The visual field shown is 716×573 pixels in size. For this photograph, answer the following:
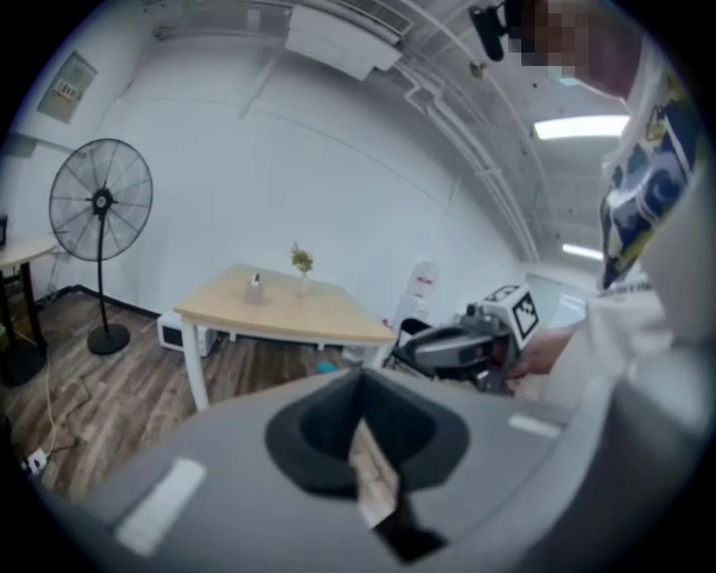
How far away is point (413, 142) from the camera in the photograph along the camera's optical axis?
1.639 metres

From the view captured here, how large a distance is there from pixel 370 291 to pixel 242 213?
1.507m

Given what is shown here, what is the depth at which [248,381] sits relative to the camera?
3.460 feet

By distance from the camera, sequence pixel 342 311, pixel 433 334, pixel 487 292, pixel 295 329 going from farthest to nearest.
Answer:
pixel 487 292 > pixel 342 311 > pixel 295 329 > pixel 433 334

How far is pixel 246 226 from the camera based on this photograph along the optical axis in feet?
4.132

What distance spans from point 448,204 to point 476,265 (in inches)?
51.65

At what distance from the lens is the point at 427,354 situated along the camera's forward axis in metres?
0.187

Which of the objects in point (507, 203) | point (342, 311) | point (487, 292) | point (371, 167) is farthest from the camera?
point (487, 292)

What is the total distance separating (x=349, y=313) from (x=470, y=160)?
2374 mm

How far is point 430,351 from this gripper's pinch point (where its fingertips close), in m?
0.112

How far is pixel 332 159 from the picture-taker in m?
1.383

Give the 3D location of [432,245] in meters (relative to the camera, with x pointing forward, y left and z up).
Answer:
(2.130, -0.982, 0.542)

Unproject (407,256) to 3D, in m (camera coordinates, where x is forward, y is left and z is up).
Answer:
(2.009, -0.596, 0.357)

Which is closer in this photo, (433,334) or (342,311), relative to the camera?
(433,334)

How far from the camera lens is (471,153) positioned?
4.936 ft

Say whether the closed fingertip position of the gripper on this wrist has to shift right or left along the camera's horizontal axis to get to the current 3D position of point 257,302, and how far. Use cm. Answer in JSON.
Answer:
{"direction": "left", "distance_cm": 46.1}

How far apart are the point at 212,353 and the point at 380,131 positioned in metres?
2.747

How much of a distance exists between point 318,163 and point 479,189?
2.656m

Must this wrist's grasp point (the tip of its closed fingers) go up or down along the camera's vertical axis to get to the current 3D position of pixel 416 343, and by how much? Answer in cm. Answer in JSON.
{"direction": "down", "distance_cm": 2.6}

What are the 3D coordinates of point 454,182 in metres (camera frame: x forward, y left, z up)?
(2.041, -1.389, 1.500)

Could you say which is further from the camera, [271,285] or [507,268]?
[507,268]

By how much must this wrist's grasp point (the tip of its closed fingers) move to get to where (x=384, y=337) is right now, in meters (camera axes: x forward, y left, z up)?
(0.730, -0.121, -0.211)

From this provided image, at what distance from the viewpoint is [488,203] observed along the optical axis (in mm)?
2475

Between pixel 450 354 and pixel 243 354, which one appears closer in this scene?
pixel 450 354

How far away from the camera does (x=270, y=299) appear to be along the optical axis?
820mm

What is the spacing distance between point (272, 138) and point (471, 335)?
1.903m

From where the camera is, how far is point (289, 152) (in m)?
1.219
